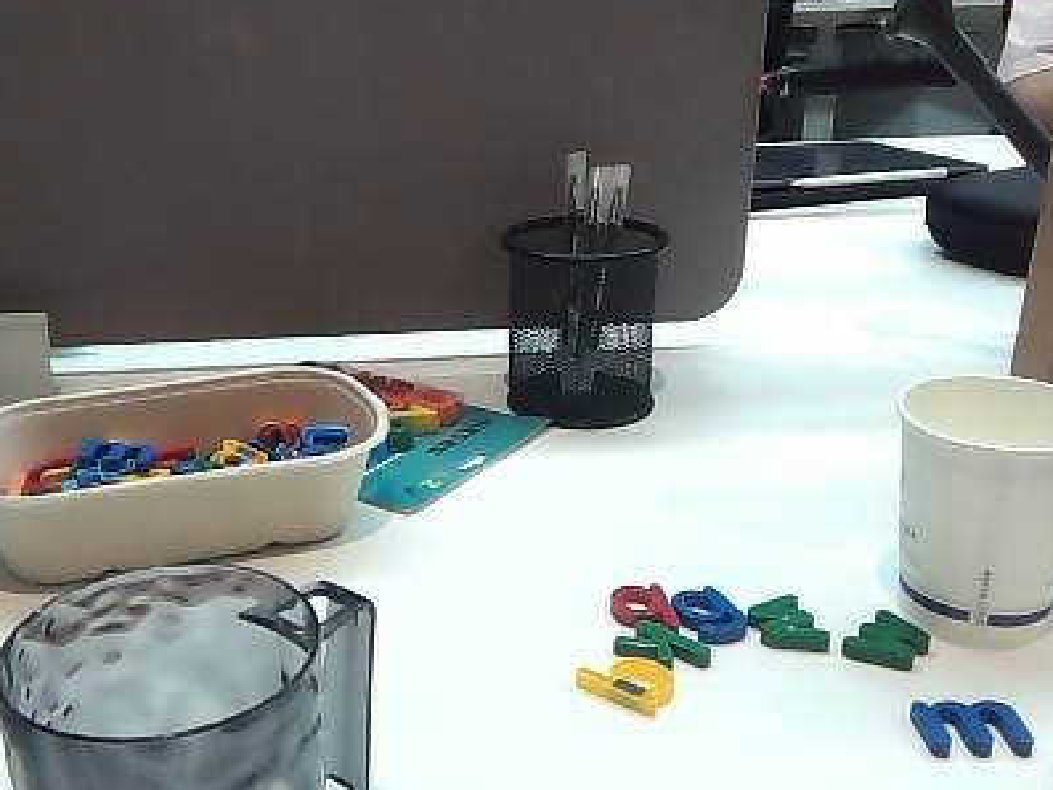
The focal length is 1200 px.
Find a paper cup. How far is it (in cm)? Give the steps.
Pixel: (1001, 505)
Endpoints: (1005, 377), (1005, 626)
Apparent size = 626 − 377 = 249 px
True size ≈ 9.6 cm
Distance = focal length × true size ÷ apparent size = 1200 × 9.6 ÷ 249 = 46.3 cm
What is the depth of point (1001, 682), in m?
0.43
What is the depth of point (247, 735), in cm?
26.2
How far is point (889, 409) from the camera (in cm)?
66.4
